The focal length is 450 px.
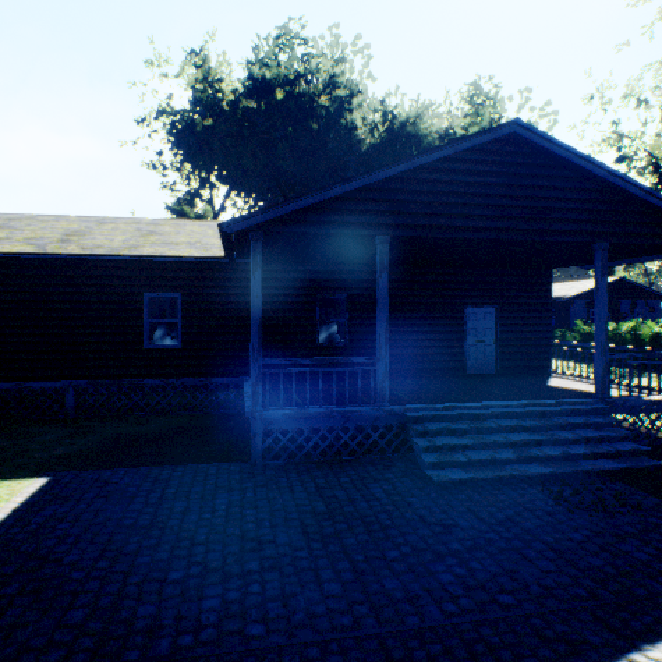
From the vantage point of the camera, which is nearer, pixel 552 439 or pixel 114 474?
pixel 114 474

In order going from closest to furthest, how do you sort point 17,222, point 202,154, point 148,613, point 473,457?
point 148,613
point 473,457
point 17,222
point 202,154

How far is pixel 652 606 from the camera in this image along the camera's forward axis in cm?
459

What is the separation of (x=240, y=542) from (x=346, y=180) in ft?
19.9

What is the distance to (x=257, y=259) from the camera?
8.35m

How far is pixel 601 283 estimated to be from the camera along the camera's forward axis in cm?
986

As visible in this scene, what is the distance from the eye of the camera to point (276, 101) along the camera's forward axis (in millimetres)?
39533

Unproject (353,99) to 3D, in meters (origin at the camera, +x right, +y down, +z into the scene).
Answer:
(2.22, -23.60, 44.55)

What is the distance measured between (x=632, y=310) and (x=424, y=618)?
49.8 m

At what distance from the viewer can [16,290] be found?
11966mm

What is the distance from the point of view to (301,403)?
972 cm

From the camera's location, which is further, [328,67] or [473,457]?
[328,67]

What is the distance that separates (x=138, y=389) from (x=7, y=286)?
447cm

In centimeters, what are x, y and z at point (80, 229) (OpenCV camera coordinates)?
(-820, -336, 1422)

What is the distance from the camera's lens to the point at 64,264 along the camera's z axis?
1218 cm

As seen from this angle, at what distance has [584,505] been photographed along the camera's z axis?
22.9ft

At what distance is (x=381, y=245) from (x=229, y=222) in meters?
3.01

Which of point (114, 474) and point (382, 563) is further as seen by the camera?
point (114, 474)

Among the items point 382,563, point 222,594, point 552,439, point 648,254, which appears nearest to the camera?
point 222,594

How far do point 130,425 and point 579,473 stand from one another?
10.3 meters

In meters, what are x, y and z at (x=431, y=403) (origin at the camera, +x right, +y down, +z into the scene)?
(2.16, 1.54, 9.80)

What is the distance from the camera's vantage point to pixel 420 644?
4015 millimetres

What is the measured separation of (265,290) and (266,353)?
1889 millimetres
